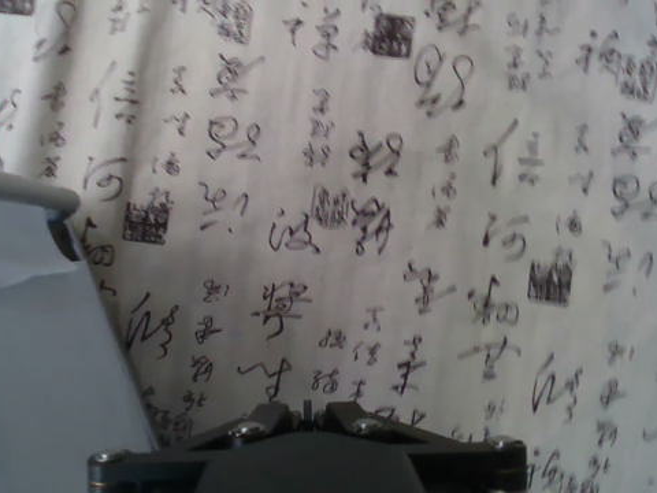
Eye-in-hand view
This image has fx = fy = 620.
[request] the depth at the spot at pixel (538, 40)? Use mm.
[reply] Roughly 474 millimetres.
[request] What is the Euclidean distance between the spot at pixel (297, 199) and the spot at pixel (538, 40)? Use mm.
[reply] Around 220 millimetres, point to point.
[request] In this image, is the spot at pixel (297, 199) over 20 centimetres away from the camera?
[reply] Yes.
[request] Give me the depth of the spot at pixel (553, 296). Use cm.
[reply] It's 47.3 centimetres away.
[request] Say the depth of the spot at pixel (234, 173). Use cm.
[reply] Estimated at 46.7 centimetres.
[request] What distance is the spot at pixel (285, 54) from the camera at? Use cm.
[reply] The spot at pixel (285, 54) sits about 47.0 centimetres away.
